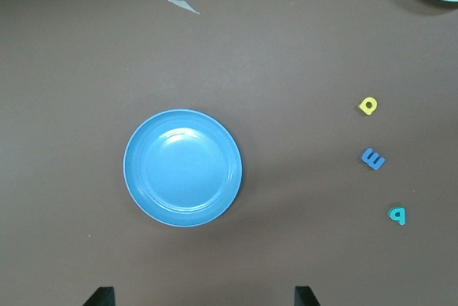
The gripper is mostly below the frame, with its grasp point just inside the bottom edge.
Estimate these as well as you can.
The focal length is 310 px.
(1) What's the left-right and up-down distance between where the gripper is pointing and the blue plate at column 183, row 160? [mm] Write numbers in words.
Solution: Left sixty-one millimetres, up sixty millimetres
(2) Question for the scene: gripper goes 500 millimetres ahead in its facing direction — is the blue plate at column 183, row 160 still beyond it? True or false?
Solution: False
